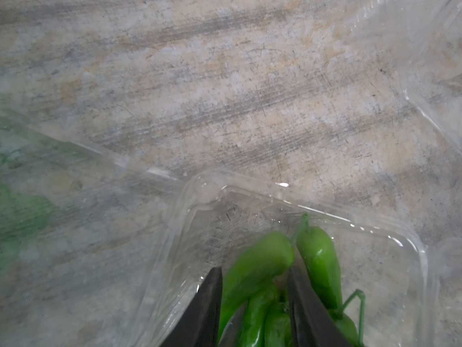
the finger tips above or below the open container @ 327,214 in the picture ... below
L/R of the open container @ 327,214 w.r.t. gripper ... right
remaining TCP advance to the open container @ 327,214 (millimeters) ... 59
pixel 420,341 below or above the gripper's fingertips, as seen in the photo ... below
